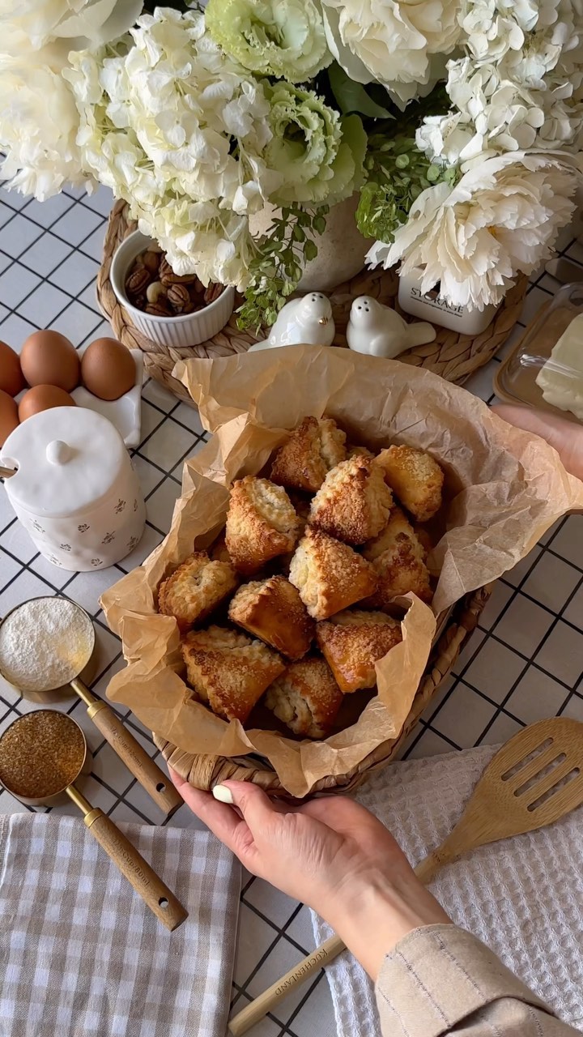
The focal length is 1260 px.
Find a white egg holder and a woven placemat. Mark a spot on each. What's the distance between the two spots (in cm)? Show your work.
White egg holder: at (115, 407), depth: about 107.6 cm
Woven placemat: at (365, 282), depth: about 110.0 cm
Difference in the image plane: about 24.1 cm
Depth difference = 110.0 - 107.6 = 2.4 cm
Distance = sqrt(difference in the image plane^2 + depth difference^2) = sqrt(24.1^2 + 2.4^2) = 24.2 cm
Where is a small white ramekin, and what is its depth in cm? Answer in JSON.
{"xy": [167, 326], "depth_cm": 104.9}
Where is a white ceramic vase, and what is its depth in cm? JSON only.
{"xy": [330, 246], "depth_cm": 103.5}
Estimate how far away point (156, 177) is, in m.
0.82
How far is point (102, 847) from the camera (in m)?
0.94
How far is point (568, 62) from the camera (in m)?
0.78
